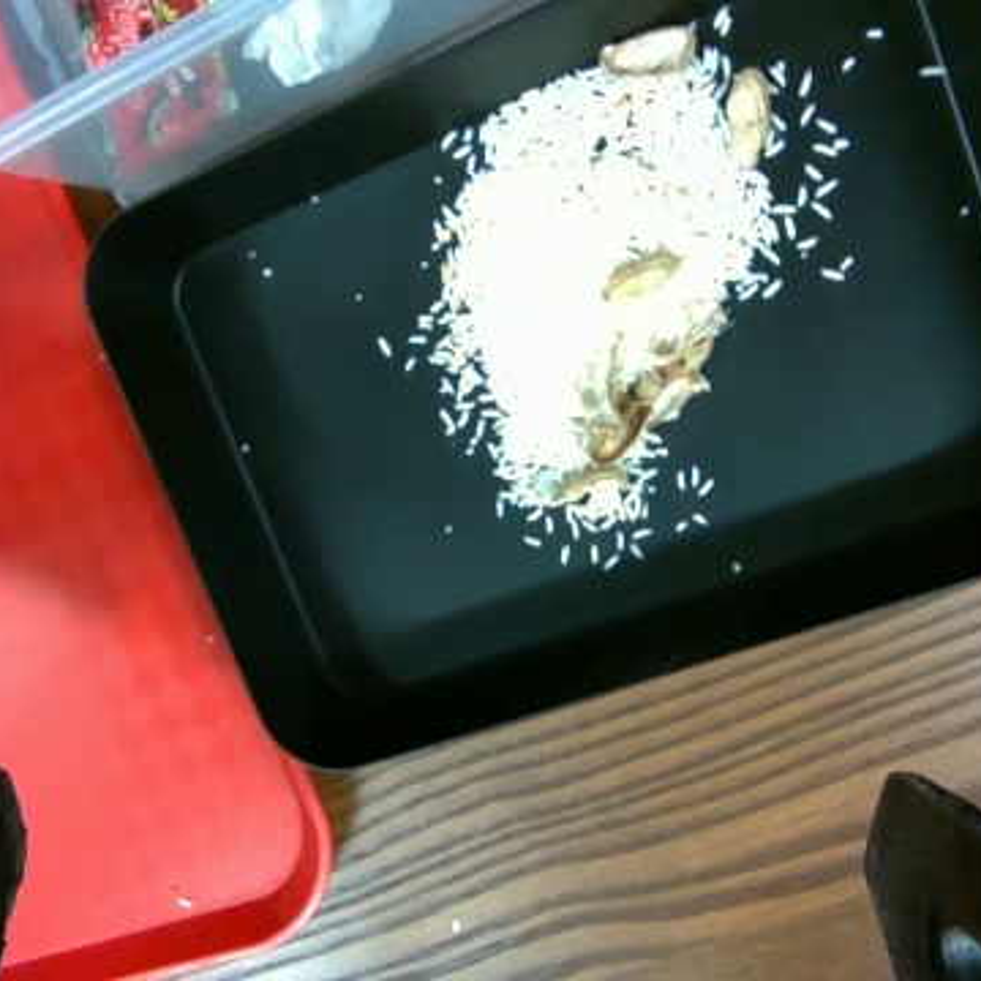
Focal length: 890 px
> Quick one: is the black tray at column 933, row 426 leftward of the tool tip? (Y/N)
N
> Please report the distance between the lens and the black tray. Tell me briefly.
The black tray sits about 26.8 centimeters away.
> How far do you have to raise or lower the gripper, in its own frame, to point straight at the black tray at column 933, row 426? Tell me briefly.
Shift 2.3 centimeters down.
